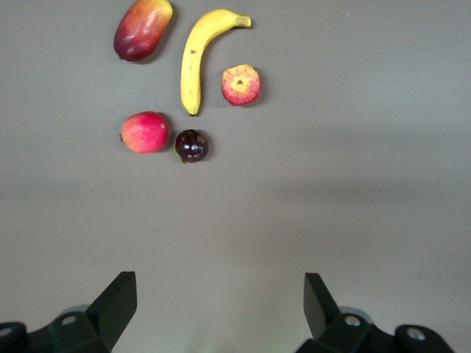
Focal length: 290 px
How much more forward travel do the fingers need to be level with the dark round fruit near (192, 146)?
348mm
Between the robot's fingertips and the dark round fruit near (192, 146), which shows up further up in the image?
the dark round fruit near (192, 146)
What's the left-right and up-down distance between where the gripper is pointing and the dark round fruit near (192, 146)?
70mm to the left / 90mm up
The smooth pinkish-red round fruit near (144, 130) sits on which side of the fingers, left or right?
left
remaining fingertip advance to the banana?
331mm
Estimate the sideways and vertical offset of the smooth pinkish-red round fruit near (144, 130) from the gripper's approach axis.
150mm to the left / 117mm up
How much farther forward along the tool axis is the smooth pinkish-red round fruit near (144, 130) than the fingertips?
333mm
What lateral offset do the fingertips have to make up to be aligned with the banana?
25mm to the left
